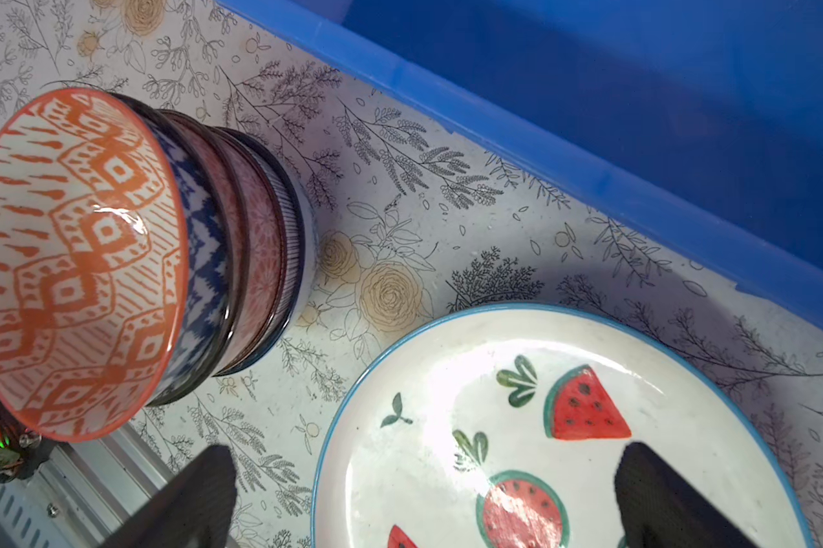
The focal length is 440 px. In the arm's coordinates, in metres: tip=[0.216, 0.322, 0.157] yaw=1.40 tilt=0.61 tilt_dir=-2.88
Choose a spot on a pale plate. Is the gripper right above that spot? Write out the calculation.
Pale plate: pixel (388, 480)
Where the gripper would land: (491, 355)
Offset right in the image ≈ -0.055 m
Offset up in the image ≈ -0.063 m
Image right, in the arm's axes = (cos(yaw), sin(yaw)) = (cos(1.40), sin(1.40)) = (0.170, 0.985)
Image up, in the arm's axes = (-sin(yaw), cos(yaw)) = (-0.985, 0.170)
Move = offset right · image right + offset up · image up = -0.055 · (0.170, 0.985) + (-0.063) · (-0.985, 0.170) = (0.053, -0.065) m
Target = tip + move = (0.216, 0.322) + (0.053, -0.065) = (0.269, 0.257) m
Distance to move = √(0.053² + (-0.065)²) = 0.084 m
Lined up (within 0.02 m)? 0.084 ≥ 0.02, so no
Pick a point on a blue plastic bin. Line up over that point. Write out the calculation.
Blue plastic bin: pixel (694, 25)
Where the gripper would land: (491, 355)
Offset right in the image ≈ 0.097 m
Offset up in the image ≈ 0.146 m
Image right, in the arm's axes = (cos(yaw), sin(yaw)) = (cos(1.40), sin(1.40)) = (0.170, 0.985)
Image up, in the arm's axes = (-sin(yaw), cos(yaw)) = (-0.985, 0.170)
Move = offset right · image right + offset up · image up = 0.097 · (0.170, 0.985) + 0.146 · (-0.985, 0.170) = (-0.127, 0.120) m
Target = tip + move = (0.216, 0.322) + (-0.127, 0.120) = (0.089, 0.442) m
Distance to move = √((-0.127)² + 0.120²) = 0.175 m
Already lined up (within 0.02 m)? 0.175 ≥ 0.02, so no
